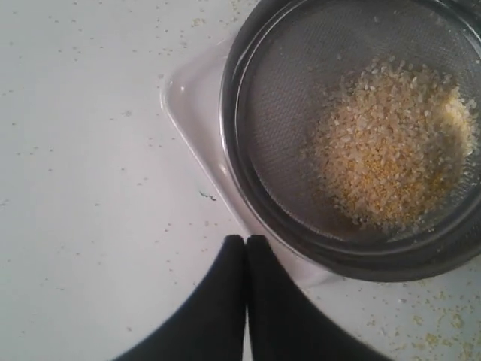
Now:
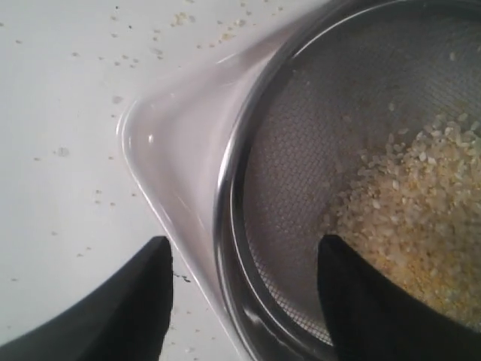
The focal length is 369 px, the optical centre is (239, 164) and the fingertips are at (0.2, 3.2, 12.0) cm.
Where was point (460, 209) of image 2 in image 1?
[394, 115]
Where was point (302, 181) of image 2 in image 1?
[286, 117]
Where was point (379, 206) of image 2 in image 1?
[338, 123]
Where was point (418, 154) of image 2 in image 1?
[363, 86]
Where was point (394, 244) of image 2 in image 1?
[352, 148]
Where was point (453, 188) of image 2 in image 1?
[389, 103]
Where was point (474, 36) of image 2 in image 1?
[391, 3]
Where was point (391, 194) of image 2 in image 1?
[346, 115]
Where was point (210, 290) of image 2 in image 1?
[231, 204]
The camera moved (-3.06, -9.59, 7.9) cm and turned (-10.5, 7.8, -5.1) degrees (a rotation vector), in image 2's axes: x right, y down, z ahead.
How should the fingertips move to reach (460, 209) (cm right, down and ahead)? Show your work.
In image 1: (394, 115)
Lens distortion: small
Without the rotation = (394, 115) rotated by (10.5, -7.8, 5.1) degrees = (349, 60)
Disparity in y = 60 - 209 = -149 px
Pixels from centre = 60 - 164 = -104 px
Depth = (focal length * move down - pixels from centre * move ahead) / disparity = (369 * (-9.59) - (-104) * 7.9) / (-149) = (-3538.71 - (-821.6)) / (-149) = -2717.11 / (-149) = 18.2 cm
Right of the camera: about 10.7 cm
Down from the camera: about 2.2 cm
From the fingertips = (right, down, depth) - fingertips = (10.7, 2.2, 18.2) - (0.2, 3.2, 12.0) = (10.5, -1.0, 6.2) cm
Between the fingers? no
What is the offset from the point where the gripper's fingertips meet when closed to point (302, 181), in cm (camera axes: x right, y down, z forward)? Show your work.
In image 1: (286, 117)
Lens distortion: small
Without the rotation = (286, 117) rotated by (10.5, -7.8, 5.1) degrees = (244, 49)
Disparity in y = 49 - 181 = -132 px
Pixels from centre = 49 - 164 = -115 px
Depth = (focal length * move down - pixels from centre * move ahead) / disparity = (369 * (-9.59) - (-115) * 7.9) / (-132) = (-3538.71 - (-908.5)) / (-132) = -2630.21 / (-132) = 19.9 cm
Right of the camera = (x - centre x) * depth / focal length = (302 - 239) * 19.9 / 369 = 3.4 cm
Down from the camera = (y - centre y) * depth / focal length = (181 - 164) * 19.9 / 369 = 0.9 cm
From the fingertips = (right, down, depth) - fingertips = (3.4, 0.9, 19.9) - (0.2, 3.2, 12.0) = (3.2, -2.3, 7.9) cm
Between the fingers? no
